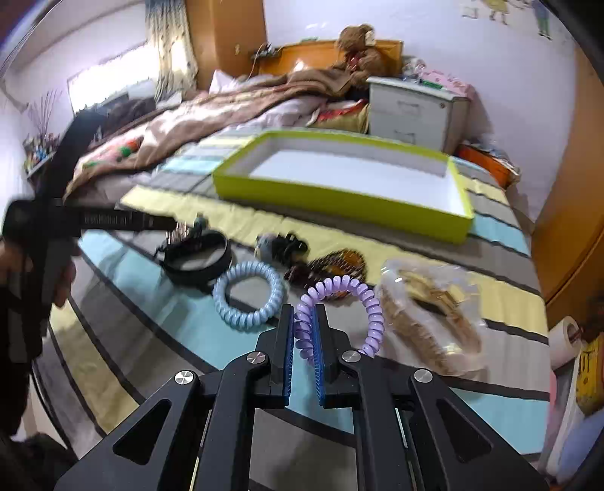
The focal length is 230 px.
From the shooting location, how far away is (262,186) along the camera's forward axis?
224 mm

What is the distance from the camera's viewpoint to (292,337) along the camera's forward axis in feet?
0.308

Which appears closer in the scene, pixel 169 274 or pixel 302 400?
pixel 302 400

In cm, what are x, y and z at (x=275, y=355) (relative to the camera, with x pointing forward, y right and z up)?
(7.7, -0.9, -3.6)

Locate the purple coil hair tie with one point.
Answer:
(356, 291)

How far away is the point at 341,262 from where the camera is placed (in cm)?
17.4

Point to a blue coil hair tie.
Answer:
(249, 295)

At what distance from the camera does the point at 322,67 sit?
51.51 inches

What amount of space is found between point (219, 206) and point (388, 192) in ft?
0.627

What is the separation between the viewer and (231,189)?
0.244 metres

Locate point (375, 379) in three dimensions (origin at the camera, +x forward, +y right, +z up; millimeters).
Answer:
(62, 23, -39)

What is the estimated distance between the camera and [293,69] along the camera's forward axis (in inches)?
58.90

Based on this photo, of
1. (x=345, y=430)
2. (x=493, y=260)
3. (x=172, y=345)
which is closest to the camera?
(x=345, y=430)

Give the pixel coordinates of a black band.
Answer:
[196, 261]

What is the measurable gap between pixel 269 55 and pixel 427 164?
6.851ft

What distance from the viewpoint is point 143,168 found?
52.2 centimetres

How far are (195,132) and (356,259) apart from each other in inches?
28.52

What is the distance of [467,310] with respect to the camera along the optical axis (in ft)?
0.359

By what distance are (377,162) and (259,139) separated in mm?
175

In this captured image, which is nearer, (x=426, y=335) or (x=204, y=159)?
(x=426, y=335)
